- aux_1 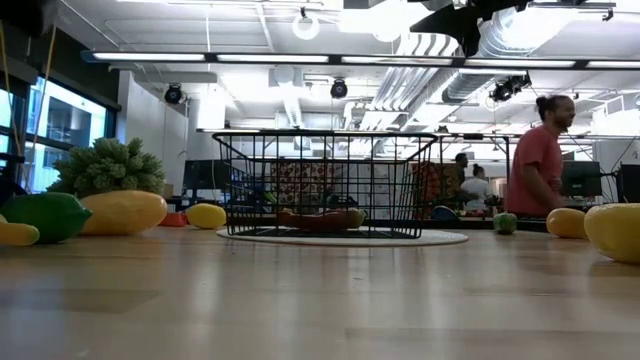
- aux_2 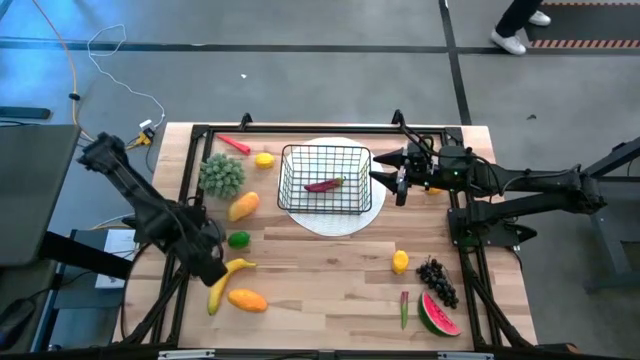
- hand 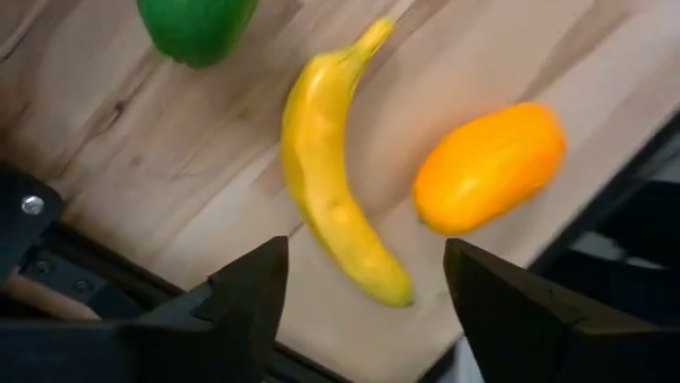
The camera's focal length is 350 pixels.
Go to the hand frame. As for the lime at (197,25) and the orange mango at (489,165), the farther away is the orange mango.
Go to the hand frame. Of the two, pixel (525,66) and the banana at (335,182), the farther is pixel (525,66).
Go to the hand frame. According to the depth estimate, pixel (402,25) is 8.4 inches from the camera.
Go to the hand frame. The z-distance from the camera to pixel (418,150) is 9.7 inches.
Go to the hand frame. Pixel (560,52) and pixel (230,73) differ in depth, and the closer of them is pixel (230,73).
